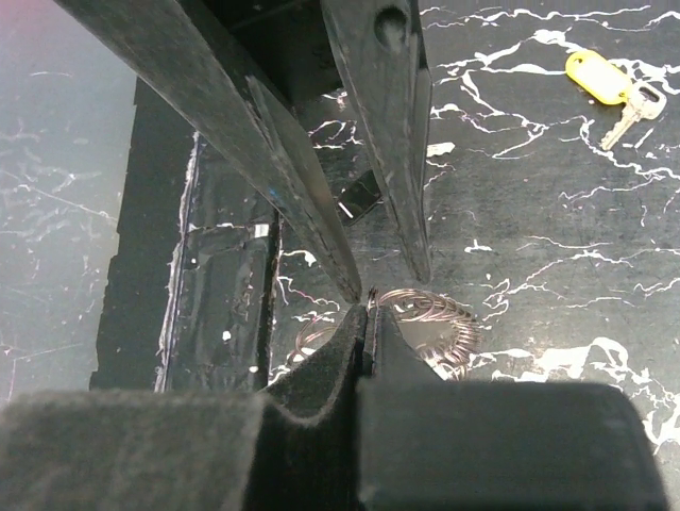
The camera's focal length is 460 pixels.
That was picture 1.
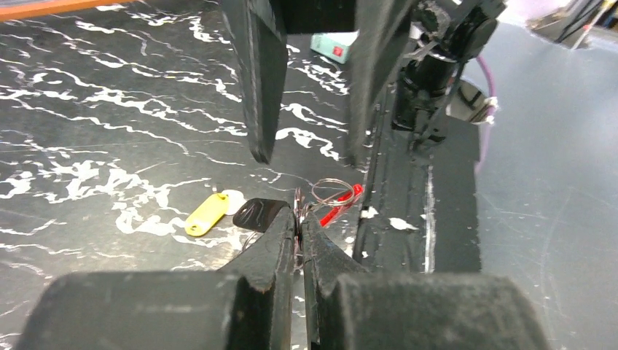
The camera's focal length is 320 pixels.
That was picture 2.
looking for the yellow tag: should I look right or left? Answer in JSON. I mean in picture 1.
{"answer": "right"}

